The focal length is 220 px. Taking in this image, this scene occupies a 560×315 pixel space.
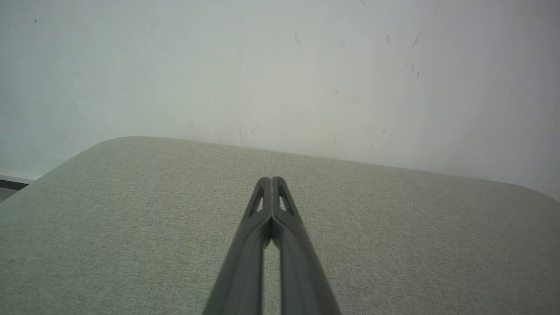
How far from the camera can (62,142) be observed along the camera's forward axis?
2.183ft

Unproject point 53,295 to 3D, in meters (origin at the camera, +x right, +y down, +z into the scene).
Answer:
(-0.199, 0.128, 0.177)

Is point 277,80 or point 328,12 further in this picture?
point 277,80

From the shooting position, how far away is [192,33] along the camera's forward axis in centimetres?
49.4

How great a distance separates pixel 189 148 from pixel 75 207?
0.20 m

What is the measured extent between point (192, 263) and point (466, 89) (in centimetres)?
67.6

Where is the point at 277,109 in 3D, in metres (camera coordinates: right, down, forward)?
(-0.003, -0.111, 0.569)

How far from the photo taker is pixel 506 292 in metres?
0.22

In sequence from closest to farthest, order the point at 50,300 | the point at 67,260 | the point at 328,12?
the point at 50,300 → the point at 67,260 → the point at 328,12

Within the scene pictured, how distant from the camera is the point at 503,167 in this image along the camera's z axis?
0.61 metres

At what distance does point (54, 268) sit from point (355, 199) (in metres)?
0.36

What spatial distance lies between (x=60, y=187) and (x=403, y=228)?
0.49 m

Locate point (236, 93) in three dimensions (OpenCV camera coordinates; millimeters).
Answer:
(-107, -149, 556)

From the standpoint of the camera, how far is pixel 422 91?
52.2 centimetres

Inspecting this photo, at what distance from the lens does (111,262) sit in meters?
0.21

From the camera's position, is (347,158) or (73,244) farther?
(347,158)

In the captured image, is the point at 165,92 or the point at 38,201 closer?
the point at 38,201

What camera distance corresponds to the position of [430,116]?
551 millimetres

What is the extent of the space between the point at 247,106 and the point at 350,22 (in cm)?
30.6

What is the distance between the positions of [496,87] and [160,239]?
0.76 meters

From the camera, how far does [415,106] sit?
1.777 feet

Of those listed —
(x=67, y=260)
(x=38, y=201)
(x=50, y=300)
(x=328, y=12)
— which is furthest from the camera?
(x=328, y=12)

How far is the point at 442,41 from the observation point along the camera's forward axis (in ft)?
1.53
